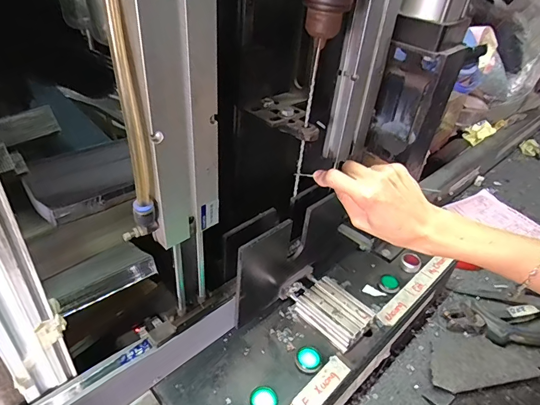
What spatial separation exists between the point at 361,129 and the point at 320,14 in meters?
0.17

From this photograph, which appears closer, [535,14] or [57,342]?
[57,342]

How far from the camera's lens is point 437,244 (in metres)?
0.36

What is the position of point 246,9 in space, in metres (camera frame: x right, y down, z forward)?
(-0.023, -0.188, 0.372)

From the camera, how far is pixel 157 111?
0.24 m

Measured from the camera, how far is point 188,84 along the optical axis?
0.800ft

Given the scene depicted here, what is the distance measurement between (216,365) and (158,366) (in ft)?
0.20

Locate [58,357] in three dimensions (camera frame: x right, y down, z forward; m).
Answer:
(-0.173, 0.127, 0.313)

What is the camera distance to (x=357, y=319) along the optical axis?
454 mm

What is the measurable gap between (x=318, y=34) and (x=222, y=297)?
27.6cm

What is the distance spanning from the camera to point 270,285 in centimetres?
50.1

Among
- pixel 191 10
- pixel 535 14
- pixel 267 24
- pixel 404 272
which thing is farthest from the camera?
pixel 535 14

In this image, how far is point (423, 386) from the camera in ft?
1.64

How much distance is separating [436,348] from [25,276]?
1.692 feet

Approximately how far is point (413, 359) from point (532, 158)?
2.667 ft

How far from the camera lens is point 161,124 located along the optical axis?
248 mm

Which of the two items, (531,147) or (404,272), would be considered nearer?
(404,272)

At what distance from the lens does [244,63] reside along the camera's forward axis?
1.313 feet

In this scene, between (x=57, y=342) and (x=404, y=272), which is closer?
(x=57, y=342)

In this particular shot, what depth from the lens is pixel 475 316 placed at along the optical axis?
1.903 ft

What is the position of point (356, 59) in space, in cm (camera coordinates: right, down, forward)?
(8.4, -14.0, 37.4)

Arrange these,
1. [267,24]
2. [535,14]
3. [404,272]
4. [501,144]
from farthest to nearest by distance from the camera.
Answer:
[501,144] > [535,14] > [404,272] > [267,24]

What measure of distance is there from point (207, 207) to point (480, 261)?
26.1 cm
